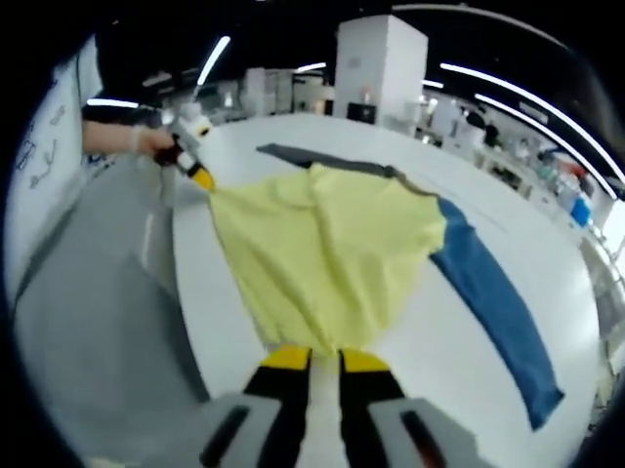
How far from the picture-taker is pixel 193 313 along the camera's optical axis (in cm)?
17.6

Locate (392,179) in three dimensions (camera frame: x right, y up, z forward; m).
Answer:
(0.159, 0.162, 0.422)

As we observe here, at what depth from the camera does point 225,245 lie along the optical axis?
0.828 feet

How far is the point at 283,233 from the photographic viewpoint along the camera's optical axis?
0.271 m

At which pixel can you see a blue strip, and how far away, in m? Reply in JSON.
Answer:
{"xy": [488, 292], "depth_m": 0.206}

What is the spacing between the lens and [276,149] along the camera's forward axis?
575mm

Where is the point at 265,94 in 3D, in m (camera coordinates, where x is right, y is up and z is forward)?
(-1.592, 4.444, 4.315)

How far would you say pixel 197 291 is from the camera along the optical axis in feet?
0.645

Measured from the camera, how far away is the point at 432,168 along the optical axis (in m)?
0.573

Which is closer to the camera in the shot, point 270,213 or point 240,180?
point 270,213

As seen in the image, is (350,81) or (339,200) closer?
(339,200)

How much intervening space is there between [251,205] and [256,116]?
5879mm

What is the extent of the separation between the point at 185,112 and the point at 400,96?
3.088 meters

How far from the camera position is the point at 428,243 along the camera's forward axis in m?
0.261

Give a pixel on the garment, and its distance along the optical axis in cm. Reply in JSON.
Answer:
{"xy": [322, 253], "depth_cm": 24.4}

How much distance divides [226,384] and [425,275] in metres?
0.246

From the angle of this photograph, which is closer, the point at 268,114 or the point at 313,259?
the point at 313,259

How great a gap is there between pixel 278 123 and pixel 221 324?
1.260 metres

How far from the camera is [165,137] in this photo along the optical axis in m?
0.262
